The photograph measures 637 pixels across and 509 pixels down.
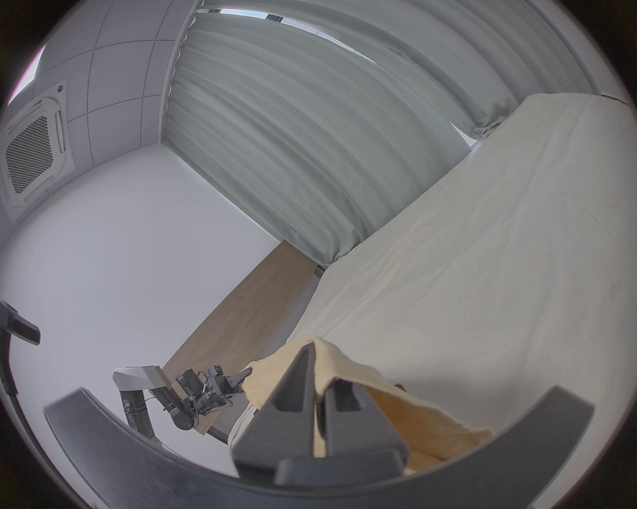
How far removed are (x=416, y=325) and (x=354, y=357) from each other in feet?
0.690

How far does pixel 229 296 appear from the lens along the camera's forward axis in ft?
3.449

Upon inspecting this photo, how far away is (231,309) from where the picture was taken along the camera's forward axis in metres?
1.015

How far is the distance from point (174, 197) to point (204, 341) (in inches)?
50.92

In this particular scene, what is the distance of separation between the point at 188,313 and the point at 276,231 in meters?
0.957

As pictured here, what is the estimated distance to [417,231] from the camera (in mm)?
668

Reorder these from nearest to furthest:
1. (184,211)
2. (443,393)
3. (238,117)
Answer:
(443,393)
(238,117)
(184,211)

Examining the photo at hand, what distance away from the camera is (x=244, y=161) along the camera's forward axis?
1248 millimetres

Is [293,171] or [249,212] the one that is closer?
[293,171]

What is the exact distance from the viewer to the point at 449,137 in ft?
2.208

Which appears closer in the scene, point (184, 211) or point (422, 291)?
point (422, 291)

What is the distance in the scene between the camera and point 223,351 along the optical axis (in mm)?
843

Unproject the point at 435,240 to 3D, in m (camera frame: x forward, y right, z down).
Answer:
(0.519, 0.401, -0.051)

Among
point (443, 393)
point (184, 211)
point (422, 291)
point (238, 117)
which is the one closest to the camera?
point (443, 393)

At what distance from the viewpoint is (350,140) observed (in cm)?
90.1

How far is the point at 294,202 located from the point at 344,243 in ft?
1.694

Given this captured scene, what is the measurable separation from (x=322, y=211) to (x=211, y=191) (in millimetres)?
1157

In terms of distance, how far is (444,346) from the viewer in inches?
10.19

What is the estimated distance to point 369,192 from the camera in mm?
1065

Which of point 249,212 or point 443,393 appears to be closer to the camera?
point 443,393

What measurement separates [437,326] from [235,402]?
1.042 meters

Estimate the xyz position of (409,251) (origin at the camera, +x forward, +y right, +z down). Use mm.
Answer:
(621, 355, -14)

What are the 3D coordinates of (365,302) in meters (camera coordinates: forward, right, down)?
(0.639, 0.181, 0.182)
